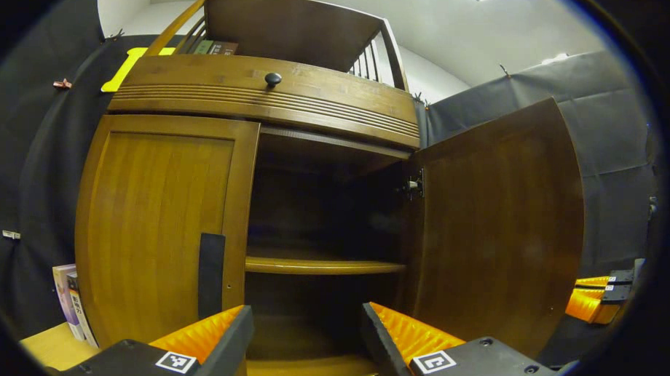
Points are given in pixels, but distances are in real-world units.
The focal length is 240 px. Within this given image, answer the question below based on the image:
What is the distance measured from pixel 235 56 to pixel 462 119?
1191 millimetres

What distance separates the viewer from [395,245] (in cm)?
42.8

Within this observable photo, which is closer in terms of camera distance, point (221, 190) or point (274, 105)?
point (221, 190)

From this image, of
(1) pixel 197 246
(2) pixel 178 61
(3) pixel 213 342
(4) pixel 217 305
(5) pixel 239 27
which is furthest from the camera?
(5) pixel 239 27

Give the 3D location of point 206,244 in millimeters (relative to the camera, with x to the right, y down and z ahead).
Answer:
(-152, 76, 240)

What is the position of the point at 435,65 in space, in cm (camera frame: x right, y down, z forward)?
(111.5, -147.8, 199.7)

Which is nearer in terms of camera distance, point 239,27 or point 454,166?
point 454,166

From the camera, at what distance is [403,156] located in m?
0.411

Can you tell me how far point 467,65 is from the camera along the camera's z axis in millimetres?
1878

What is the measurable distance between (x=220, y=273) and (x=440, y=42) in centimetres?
253.5

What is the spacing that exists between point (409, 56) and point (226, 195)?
7.519ft

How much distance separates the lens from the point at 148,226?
0.801 feet

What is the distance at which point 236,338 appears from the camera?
9.6cm

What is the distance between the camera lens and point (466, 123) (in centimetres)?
109.0

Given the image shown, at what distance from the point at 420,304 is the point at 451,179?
233mm

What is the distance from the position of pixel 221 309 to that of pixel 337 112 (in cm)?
37.8

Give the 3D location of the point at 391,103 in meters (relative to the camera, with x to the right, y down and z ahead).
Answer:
(0.113, -0.186, 0.419)

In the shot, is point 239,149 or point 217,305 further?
point 239,149

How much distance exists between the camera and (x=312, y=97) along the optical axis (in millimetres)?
366

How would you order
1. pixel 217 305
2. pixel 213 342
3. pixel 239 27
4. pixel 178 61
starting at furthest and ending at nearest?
pixel 239 27, pixel 178 61, pixel 217 305, pixel 213 342

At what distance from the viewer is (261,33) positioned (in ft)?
2.077

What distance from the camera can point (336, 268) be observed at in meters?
0.325

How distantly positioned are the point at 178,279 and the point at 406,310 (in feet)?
1.221
